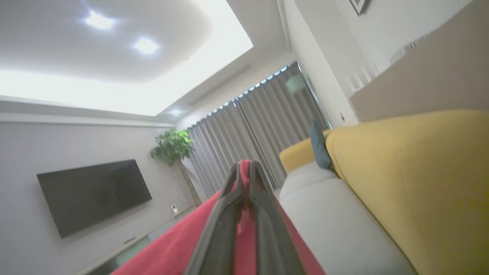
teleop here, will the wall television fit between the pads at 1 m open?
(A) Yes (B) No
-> (A) Yes
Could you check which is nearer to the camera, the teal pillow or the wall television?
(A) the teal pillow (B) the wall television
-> (A) the teal pillow
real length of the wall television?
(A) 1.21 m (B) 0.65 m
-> (A) 1.21 m
